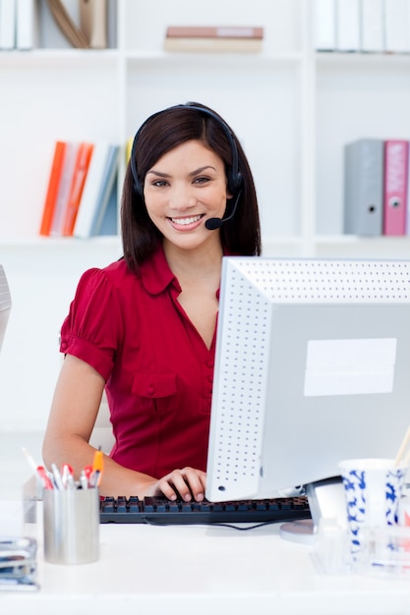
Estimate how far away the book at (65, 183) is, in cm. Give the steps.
Endpoints: (73, 142), (55, 236)
Real size ≈ 28.8 cm
Size in the image = sqrt((73 - 55)^2 + (236 - 142)^2) = 96 px
Focal length ≈ 930 px
Depth = focal length * real size / size in the image = 930 * 28.8 / 96 = 279.0 cm
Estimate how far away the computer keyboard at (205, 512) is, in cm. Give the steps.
Endpoints: (100, 511), (309, 509)
Real size ≈ 31.4 cm
Size in the image = sqrt((309 - 100)^2 + (511 - 509)^2) = 209 px
Depth = focal length * real size / size in the image = 930 * 31.4 / 209 = 139.7 cm
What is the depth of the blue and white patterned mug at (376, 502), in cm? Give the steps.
Endpoints: (345, 460), (357, 557)
Real size ≈ 12.3 cm
Size in the image = sqrt((357 - 345)^2 + (557 - 460)^2) = 98 px
Depth = focal length * real size / size in the image = 930 * 12.3 / 98 = 116.7 cm
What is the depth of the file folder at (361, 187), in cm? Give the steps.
Endpoints: (363, 139), (363, 236)
Real size ≈ 29.4 cm
Size in the image = 236 - 139 = 97 px
Depth = focal length * real size / size in the image = 930 * 29.4 / 97 = 281.9 cm
